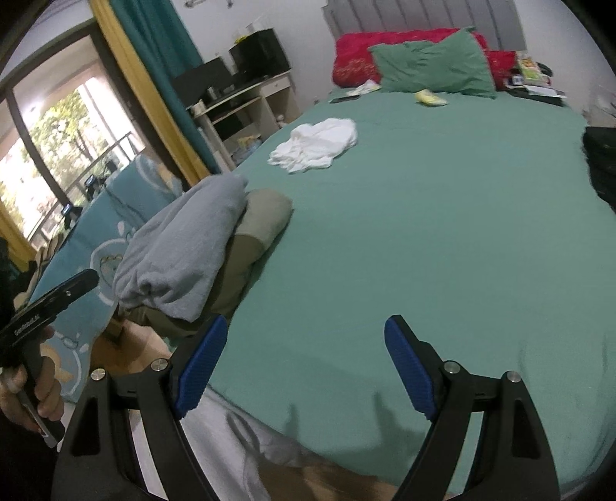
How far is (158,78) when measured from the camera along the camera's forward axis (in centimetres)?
94.8

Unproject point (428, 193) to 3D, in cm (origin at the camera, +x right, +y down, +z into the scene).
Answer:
(19.1, -9.8, 32.6)

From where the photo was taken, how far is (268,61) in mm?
1315

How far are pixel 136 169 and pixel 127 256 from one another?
0.697 metres

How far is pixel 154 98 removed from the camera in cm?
101.2

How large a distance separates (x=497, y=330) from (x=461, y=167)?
314 millimetres

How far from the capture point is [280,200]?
41.4 cm

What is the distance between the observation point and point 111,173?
0.752m

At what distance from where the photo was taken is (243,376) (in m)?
0.240

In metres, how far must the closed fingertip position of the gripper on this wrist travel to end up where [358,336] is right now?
0.117

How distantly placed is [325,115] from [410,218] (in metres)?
0.775

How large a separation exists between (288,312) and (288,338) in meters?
0.034

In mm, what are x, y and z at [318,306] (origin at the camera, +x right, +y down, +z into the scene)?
(14, 58, 271)

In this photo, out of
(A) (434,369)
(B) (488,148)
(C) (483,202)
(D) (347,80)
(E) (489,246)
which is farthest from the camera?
(D) (347,80)

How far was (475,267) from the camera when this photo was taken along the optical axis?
0.697 feet

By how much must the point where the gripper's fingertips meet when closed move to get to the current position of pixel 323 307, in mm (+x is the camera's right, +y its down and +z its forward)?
(19, 23, 139)

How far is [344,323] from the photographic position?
242mm

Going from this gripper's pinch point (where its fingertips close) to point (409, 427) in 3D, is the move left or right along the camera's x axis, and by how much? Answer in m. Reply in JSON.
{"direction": "right", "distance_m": 0.085}

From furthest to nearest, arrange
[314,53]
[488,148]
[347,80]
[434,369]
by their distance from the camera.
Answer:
1. [314,53]
2. [347,80]
3. [488,148]
4. [434,369]

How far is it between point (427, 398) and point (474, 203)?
31.8 cm

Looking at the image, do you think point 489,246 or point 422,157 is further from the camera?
point 422,157

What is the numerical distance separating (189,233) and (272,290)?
0.448 feet

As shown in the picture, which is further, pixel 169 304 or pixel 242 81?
pixel 242 81

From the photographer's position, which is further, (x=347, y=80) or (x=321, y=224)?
(x=347, y=80)

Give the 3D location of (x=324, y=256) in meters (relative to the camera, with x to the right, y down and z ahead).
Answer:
(0.025, 0.000, 0.323)

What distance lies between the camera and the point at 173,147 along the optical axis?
1257 millimetres

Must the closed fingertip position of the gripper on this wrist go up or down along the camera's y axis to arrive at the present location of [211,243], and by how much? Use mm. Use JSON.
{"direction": "up", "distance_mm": 53}
